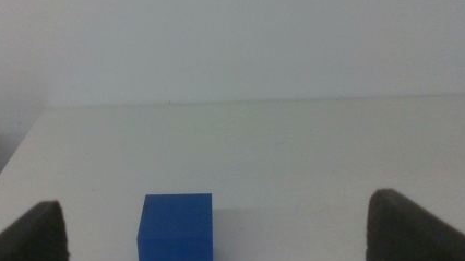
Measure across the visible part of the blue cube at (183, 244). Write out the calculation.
Actual span ≈ 4.8 cm
Edges: (138, 245), (212, 244)
Apparent span = √((212 − 138)² + (245 − 244)²) = 74 px
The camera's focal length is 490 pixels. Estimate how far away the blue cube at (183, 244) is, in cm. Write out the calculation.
Depth = focal length × actual span ÷ apparent span = 490 × 4.8 ÷ 74 = 31.8 cm
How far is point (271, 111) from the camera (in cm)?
62.2
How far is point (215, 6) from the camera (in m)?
0.597
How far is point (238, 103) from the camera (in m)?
0.651
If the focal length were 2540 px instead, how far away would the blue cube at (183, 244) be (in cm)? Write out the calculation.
Depth = focal length × actual span ÷ apparent span = 2540 × 4.8 ÷ 74 = 164.8 cm
